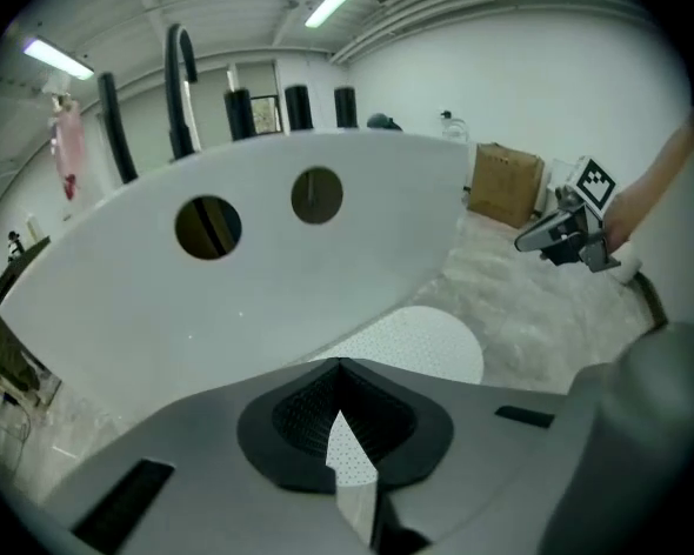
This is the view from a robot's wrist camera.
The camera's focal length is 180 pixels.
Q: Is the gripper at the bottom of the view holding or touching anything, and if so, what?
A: Nothing that can be clearly seen
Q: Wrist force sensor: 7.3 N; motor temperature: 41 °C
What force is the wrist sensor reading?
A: 7.3 N
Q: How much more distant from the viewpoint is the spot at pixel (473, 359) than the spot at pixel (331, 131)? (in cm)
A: Approx. 23.3 centimeters
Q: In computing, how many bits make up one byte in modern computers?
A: Eight bits
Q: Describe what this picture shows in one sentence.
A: A fisheye view from a gripper shows a large white bathtub-like basin with two round holes and dark upright pieces along its top, in a white-walled room where a person's hand at the right holds another gripper device with a square marker.
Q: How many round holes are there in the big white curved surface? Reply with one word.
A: Two
